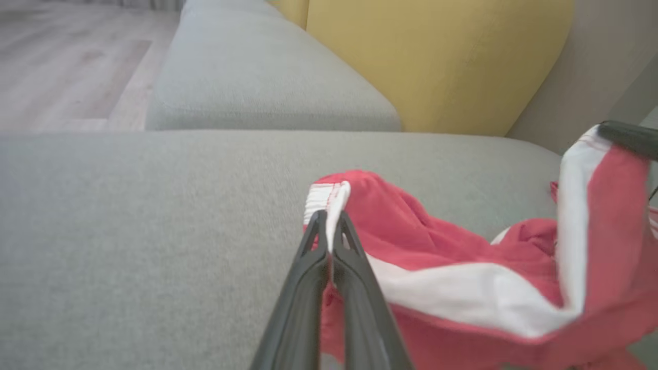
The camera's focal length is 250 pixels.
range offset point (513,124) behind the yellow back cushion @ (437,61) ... 11.9 centimeters.
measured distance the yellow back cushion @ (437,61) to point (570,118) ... 36.9 centimeters.
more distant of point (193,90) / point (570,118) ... Point (570,118).
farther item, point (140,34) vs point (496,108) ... Point (140,34).
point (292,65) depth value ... 62.2 centimeters.
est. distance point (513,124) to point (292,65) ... 62.8 centimeters.
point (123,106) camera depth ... 102.9 centimeters.
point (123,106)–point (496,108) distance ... 136.4 centimeters.
